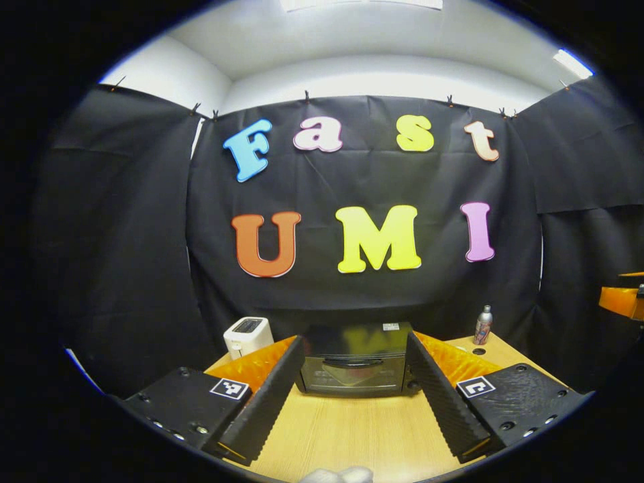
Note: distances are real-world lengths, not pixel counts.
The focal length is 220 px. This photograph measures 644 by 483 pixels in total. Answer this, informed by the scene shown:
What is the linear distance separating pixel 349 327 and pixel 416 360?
0.500m

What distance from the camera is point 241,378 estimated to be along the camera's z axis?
82mm

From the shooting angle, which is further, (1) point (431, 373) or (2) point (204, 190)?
(2) point (204, 190)

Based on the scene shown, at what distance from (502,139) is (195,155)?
155.1cm

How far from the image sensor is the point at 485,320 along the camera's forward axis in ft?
1.723

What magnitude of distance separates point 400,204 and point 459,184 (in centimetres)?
30.5

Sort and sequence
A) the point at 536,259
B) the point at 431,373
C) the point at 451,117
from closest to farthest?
the point at 431,373, the point at 536,259, the point at 451,117

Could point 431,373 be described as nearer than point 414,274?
Yes

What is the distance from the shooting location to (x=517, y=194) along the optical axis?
678 mm

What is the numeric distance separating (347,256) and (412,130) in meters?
0.713

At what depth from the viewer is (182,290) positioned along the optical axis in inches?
29.62

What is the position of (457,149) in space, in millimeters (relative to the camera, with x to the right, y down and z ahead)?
(595, -492, 755)

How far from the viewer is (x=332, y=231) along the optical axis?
826 mm

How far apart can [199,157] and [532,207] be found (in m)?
1.666

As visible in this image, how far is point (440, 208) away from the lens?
0.774 m

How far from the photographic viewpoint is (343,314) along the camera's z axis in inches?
31.28

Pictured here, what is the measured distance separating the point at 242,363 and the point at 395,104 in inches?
45.15

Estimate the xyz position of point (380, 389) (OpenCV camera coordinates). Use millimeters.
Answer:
(124, 415, 395)

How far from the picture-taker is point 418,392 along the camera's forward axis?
389 mm

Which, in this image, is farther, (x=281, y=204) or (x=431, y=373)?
(x=281, y=204)

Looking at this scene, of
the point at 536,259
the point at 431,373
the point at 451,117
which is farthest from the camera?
the point at 451,117

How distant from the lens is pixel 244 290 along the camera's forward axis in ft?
2.779

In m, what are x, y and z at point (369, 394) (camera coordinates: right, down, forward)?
(0.098, 0.439, 0.403)
